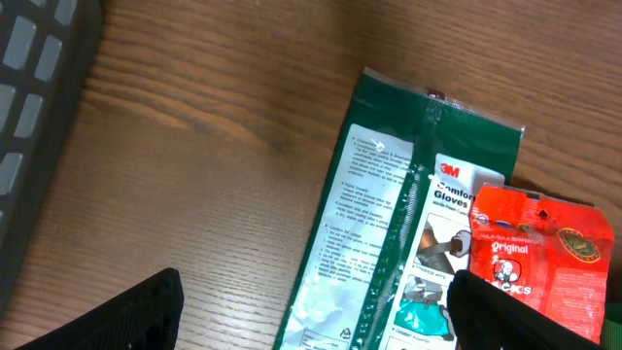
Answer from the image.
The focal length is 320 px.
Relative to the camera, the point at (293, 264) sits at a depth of 24.5cm.
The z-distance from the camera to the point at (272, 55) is 25.0cm.
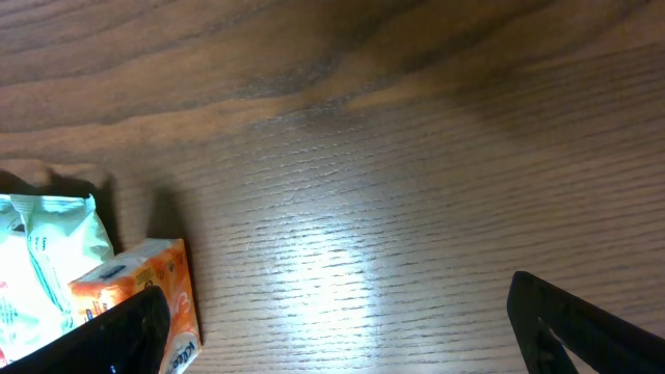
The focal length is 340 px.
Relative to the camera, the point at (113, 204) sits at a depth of 18.6cm.
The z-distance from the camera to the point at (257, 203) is 17.2cm.
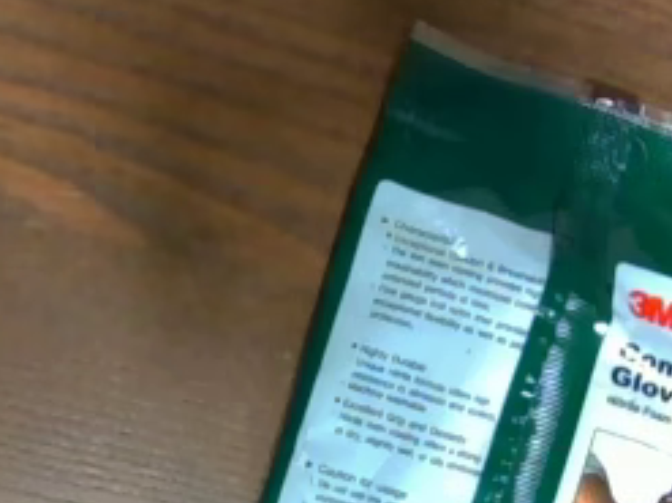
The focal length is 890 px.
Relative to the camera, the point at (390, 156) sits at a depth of 25.2cm.
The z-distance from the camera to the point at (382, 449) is 23.5cm.
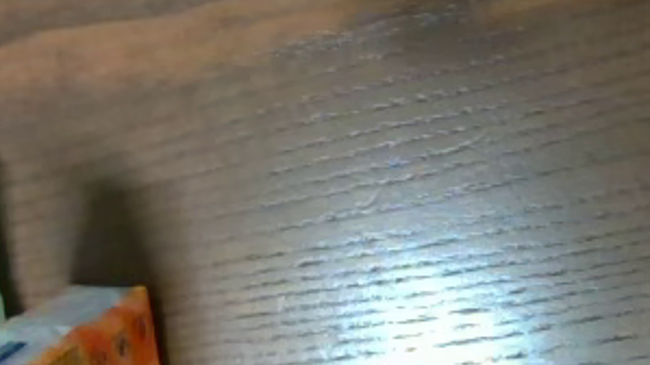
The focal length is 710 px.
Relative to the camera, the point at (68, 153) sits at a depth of 19.3cm.
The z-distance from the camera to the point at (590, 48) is 14.4cm.
